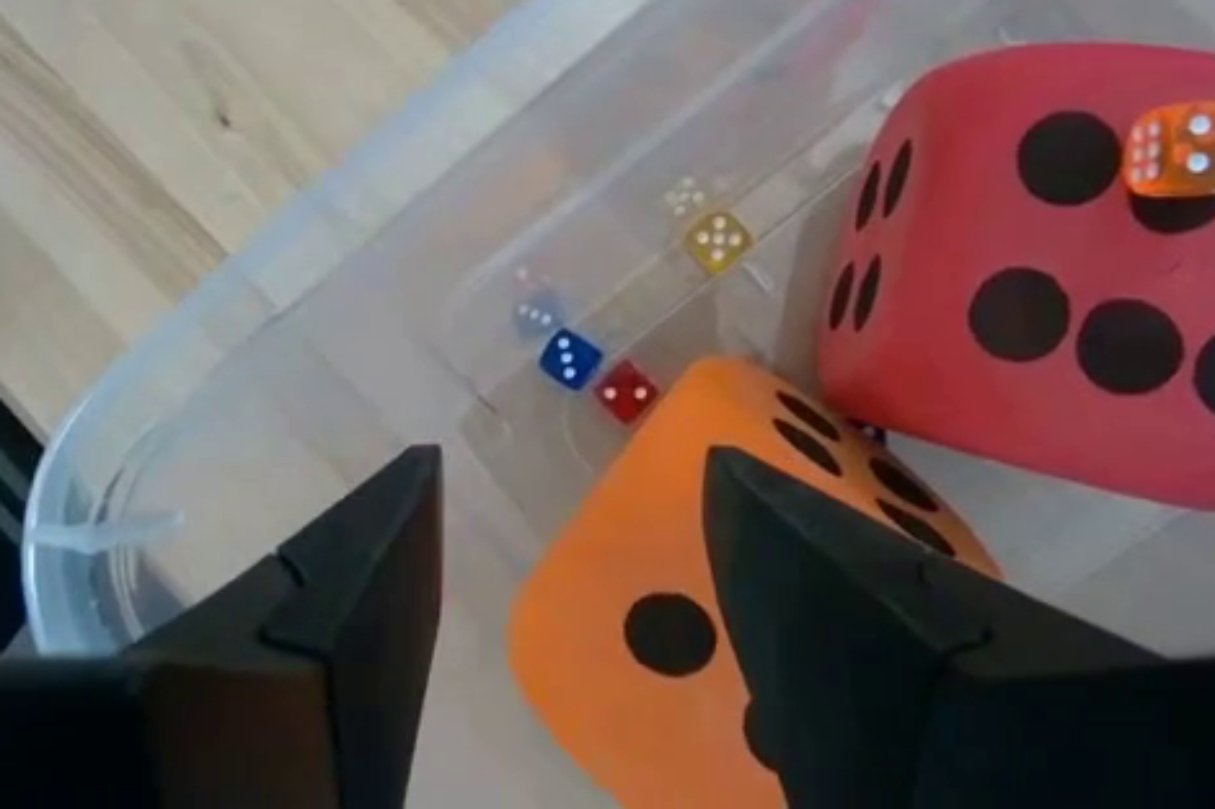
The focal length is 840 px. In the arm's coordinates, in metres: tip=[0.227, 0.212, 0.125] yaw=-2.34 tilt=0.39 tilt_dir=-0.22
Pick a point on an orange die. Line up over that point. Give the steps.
Orange die: pixel (1195, 148)
Going straight down, the gripper lands at: (645, 391)
Offset right in the picture: about 0.091 m
Offset up in the picture: about 0.048 m
Picture right, in the arm's axes = (cos(yaw), sin(yaw)) = (cos(-2.34), sin(-2.34)) = (-0.696, -0.718)
Picture up, in the arm's axes = (-sin(yaw), cos(yaw)) = (0.718, -0.696)
Move = offset right * picture right + offset up * picture up = 0.091 * (-0.696, -0.718) + 0.048 * (0.718, -0.696) = (-0.029, -0.099) m
New position = tip + move = (0.227, 0.212) + (-0.029, -0.099) = (0.198, 0.113) m
Length of the move = sqrt((-0.029)^2 + (-0.099)^2) = 0.103 m
Lined up already (within 0.02 m)? 0.103 >= 0.02, so no
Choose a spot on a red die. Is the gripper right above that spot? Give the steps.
Red die: pixel (1081, 329)
Going straight down, the gripper lands at: (645, 391)
Offset right in the picture: about 0.082 m
Offset up in the picture: about 0.019 m
Picture right, in the arm's axes = (cos(yaw), sin(yaw)) = (cos(-2.34), sin(-2.34)) = (-0.696, -0.718)
Picture up, in the arm's axes = (-sin(yaw), cos(yaw)) = (0.718, -0.696)
Move = offset right * picture right + offset up * picture up = 0.082 * (-0.696, -0.718) + 0.019 * (0.718, -0.696) = (-0.043, -0.072) m
New position = tip + move = (0.227, 0.212) + (-0.043, -0.072) = (0.184, 0.140) m
Length of the move = sqrt((-0.043)^2 + (-0.072)^2) = 0.084 m
Lined up (within 0.02 m)? 0.084 >= 0.02, so no
